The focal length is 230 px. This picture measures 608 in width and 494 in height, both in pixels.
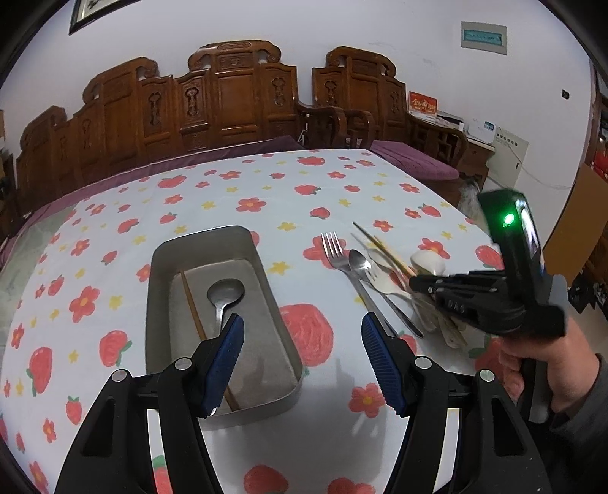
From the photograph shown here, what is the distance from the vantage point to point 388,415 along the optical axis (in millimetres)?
167

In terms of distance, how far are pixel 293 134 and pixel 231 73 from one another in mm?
528

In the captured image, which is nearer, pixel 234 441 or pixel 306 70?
pixel 234 441

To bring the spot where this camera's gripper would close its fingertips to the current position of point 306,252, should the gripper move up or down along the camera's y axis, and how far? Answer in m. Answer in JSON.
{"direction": "up", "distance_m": 0.043}

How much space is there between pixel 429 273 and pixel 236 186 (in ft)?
1.358

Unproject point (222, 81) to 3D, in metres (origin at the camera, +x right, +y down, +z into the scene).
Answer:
(-0.441, -0.964, 0.949)

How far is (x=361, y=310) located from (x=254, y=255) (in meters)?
0.142

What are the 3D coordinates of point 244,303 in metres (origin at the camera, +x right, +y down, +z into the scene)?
(-0.066, 0.051, 0.254)

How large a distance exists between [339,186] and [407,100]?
1.429 m

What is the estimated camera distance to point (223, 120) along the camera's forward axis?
3.463 feet

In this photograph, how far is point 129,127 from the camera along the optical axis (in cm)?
87.0

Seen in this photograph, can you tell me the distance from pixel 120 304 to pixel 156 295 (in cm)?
9.6

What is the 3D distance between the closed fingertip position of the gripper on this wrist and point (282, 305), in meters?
0.132

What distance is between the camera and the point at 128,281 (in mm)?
267

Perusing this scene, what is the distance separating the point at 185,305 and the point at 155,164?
1.095 meters

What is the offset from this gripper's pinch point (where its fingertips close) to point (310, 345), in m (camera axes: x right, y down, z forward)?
(0.007, 0.052, 0.093)

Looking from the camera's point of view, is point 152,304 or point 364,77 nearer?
point 152,304

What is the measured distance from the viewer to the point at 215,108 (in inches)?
39.79

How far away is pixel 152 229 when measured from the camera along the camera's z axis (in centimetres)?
35.9

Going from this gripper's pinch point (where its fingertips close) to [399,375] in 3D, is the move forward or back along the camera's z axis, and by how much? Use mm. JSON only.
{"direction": "back", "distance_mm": 59}

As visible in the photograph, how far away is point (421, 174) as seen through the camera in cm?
93.9

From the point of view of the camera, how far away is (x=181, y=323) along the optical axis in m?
0.227

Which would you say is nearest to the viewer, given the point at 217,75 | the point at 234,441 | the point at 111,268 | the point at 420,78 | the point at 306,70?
the point at 234,441

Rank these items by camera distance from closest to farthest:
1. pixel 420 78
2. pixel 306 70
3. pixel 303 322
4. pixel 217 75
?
pixel 303 322 → pixel 217 75 → pixel 306 70 → pixel 420 78

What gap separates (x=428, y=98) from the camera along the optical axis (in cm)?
127.4

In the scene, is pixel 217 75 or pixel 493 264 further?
pixel 217 75

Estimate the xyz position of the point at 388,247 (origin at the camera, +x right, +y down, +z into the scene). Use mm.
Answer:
(129, -17, 341)
